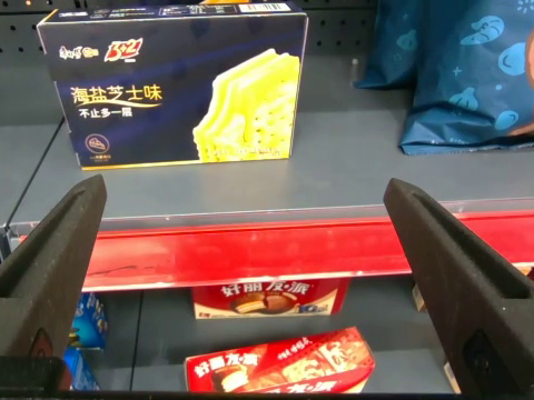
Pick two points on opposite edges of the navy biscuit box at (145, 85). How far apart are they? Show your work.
Real span ≈ 16.8 cm
Opposite edges: (57, 90), (298, 79)
Span in the image = sqrt((298 - 57)^2 + (90 - 79)^2) = 241 px
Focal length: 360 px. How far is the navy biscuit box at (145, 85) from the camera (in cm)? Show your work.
Depth = focal length * real span / span in the image = 360 * 16.8 / 241 = 25.1 cm
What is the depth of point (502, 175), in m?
0.260
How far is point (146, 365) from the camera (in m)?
0.581
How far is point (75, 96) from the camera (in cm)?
25.2
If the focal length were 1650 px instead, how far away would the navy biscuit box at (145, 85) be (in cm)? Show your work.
Depth = focal length * real span / span in the image = 1650 * 16.8 / 241 = 115.0 cm
